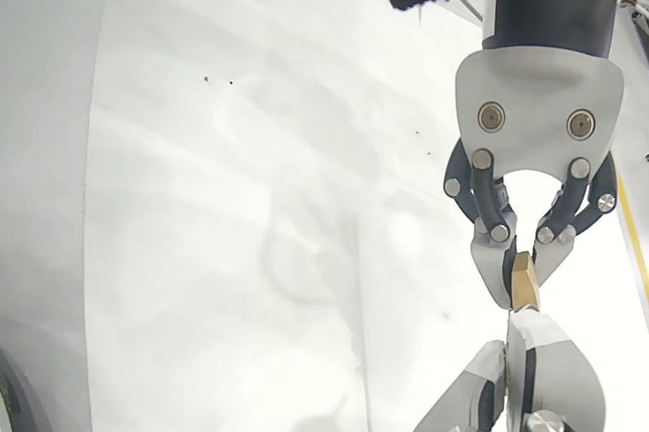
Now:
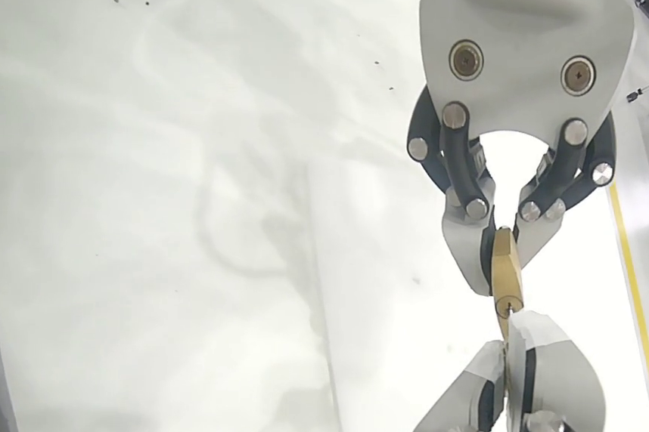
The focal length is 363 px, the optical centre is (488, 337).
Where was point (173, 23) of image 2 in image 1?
[249, 96]
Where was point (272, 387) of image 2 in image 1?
[313, 404]
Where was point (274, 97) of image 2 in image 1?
[330, 157]
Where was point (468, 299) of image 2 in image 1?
[494, 333]
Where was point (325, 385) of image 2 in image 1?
[360, 404]
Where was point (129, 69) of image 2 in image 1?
[212, 131]
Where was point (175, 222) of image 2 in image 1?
[242, 256]
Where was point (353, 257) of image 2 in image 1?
[390, 292]
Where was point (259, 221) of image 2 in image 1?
[312, 258]
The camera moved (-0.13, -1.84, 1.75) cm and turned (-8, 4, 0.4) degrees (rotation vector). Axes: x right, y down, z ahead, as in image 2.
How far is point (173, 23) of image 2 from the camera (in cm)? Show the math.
In image 1: (249, 96)
Lens distortion: too large to triangulate
Estimated depth: about 20.0 cm
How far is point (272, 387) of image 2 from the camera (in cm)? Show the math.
In image 1: (313, 404)
Lens distortion: too large to triangulate
Estimated depth: about 22.0 cm
